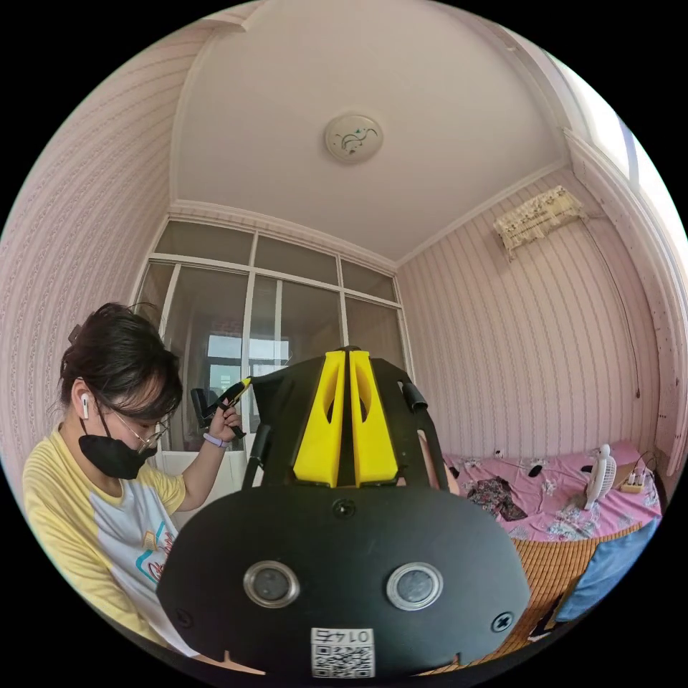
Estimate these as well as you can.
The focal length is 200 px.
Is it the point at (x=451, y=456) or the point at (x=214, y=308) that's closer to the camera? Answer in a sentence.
Of the two, the point at (x=451, y=456) and the point at (x=214, y=308), the one nearest the camera is the point at (x=214, y=308).
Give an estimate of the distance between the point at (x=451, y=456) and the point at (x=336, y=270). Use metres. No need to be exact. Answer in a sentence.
The point at (x=451, y=456) and the point at (x=336, y=270) are 2.2 m apart.
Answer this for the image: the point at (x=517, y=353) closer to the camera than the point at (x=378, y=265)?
Yes
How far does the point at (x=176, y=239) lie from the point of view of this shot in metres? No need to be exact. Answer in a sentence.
The point at (x=176, y=239) has a depth from the camera of 1.2 m.
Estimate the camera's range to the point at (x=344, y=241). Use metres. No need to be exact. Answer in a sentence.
Measured from the camera, the point at (x=344, y=241) is 2.0 m away.
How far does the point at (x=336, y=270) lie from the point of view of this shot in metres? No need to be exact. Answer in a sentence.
The depth of the point at (x=336, y=270) is 2.0 m.
